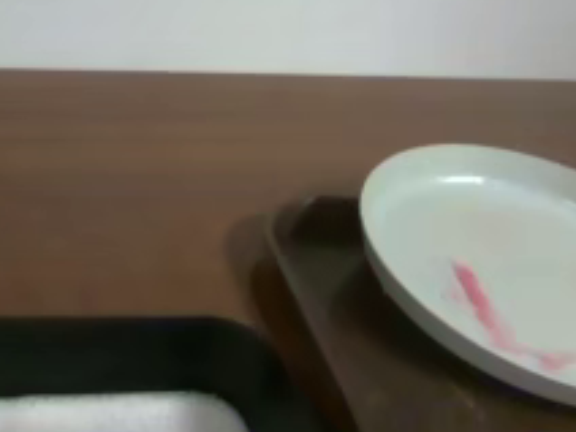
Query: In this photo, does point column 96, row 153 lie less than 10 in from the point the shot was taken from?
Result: No.
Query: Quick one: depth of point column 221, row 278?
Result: Around 17.9 in.
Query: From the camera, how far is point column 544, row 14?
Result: Around 31.2 in.
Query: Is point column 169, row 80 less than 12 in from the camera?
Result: No.
